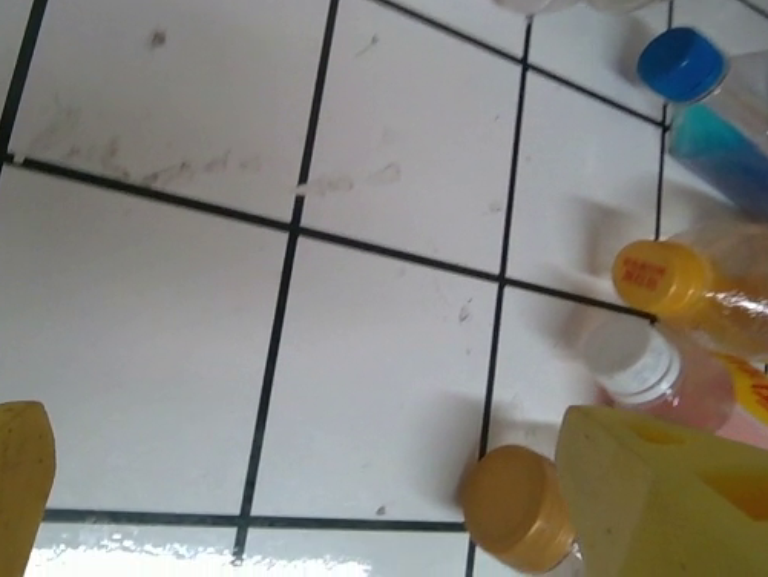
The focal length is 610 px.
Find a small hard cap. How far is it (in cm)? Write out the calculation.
Pixel: (682, 63)
Opposite edges: (653, 39), (709, 94)
Size in the image = √((709 − 653)² + (94 − 39)²) = 78 px
True size ≈ 3.6 cm
Distance from the camera = focal length × true size ÷ size in the image = 610 × 3.6 ÷ 78 = 28.2 cm
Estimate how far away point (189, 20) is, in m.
0.21
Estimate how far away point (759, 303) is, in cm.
25.7
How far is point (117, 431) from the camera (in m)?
0.19
